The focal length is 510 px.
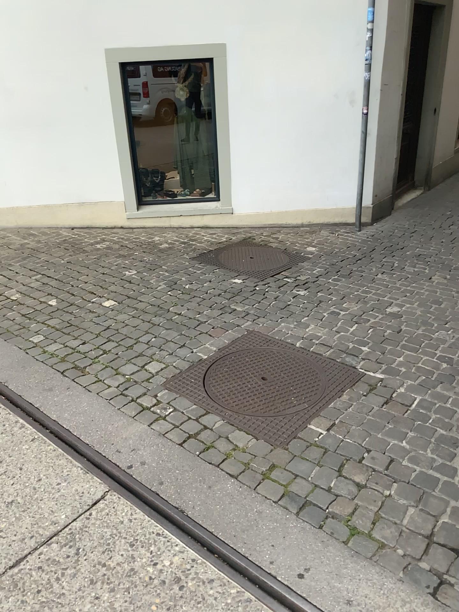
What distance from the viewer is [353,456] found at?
7.13ft

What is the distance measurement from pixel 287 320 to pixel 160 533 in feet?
6.10

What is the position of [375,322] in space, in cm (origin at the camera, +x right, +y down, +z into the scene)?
(99, 16, 339)

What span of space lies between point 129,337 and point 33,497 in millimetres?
1329

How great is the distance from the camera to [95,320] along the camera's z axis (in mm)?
3453

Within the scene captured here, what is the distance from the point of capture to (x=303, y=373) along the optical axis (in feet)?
9.25

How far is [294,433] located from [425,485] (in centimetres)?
60

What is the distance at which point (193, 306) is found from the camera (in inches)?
144

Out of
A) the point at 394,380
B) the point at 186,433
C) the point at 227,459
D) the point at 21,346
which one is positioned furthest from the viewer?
the point at 21,346

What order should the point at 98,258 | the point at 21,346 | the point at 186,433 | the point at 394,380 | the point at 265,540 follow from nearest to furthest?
the point at 265,540, the point at 186,433, the point at 394,380, the point at 21,346, the point at 98,258

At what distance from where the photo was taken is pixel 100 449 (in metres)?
2.24

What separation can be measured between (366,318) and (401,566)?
1.97 meters

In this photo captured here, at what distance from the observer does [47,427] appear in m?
2.39

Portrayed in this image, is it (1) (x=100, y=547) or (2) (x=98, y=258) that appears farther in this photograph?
(2) (x=98, y=258)

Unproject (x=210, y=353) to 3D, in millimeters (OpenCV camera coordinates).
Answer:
(-108, 327, 3027)

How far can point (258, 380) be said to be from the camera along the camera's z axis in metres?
2.76

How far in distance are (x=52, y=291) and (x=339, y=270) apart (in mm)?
2367

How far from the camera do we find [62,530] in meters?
1.88

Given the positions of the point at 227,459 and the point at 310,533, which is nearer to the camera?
the point at 310,533

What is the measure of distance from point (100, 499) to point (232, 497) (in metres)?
0.52

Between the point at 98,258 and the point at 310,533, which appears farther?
the point at 98,258

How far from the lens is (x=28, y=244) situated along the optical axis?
4.98 meters

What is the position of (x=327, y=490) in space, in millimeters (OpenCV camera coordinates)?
(393, 757, 2004)
